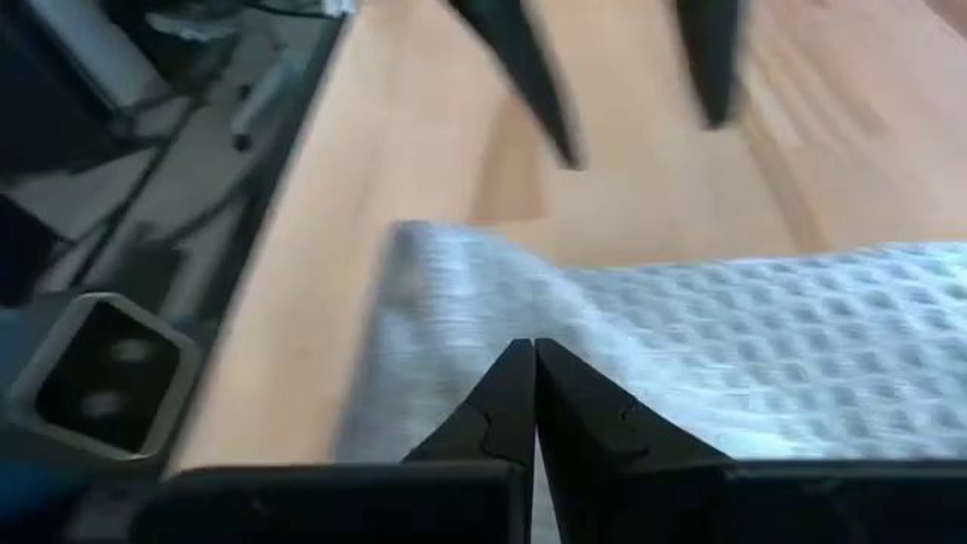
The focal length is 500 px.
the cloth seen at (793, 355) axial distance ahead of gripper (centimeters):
2.1
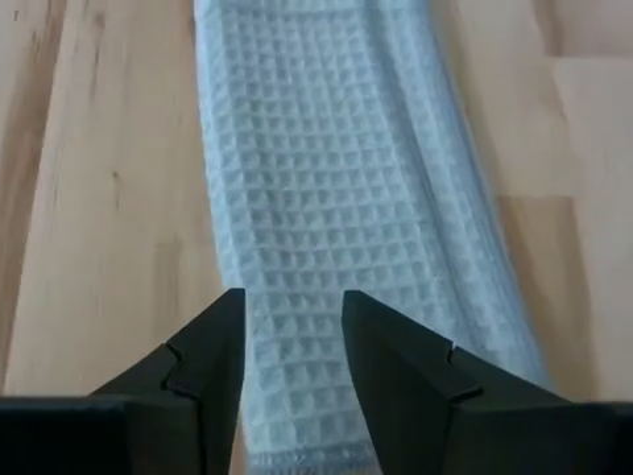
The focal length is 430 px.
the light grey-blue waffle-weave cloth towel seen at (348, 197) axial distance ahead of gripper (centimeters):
5.8
